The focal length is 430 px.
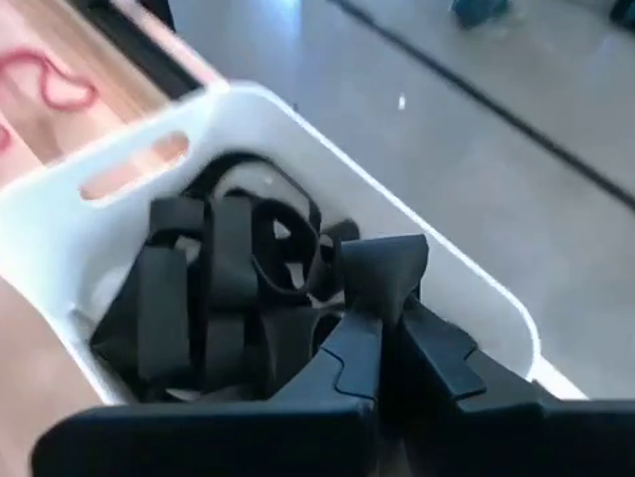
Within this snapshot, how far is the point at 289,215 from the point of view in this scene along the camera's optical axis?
0.206 m

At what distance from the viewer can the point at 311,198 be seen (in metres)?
0.233

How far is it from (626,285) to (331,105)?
3.813ft

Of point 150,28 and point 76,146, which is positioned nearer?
point 76,146

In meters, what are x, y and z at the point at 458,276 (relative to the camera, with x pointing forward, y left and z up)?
(0.177, -0.060, -0.016)

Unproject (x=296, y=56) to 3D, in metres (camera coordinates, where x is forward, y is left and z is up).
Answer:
(1.758, 0.080, 0.739)

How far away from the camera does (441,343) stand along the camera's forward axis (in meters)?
0.073

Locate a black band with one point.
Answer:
(389, 265)

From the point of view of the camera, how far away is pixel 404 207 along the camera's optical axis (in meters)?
0.187

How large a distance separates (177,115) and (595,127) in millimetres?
1882

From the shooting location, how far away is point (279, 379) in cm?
16.7

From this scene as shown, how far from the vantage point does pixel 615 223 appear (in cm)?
137.7

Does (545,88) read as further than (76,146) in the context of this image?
Yes

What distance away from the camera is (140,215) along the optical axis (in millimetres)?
230

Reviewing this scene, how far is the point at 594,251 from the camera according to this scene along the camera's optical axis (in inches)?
51.68

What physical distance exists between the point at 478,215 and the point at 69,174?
1.332m

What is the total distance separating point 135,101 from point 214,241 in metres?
0.194
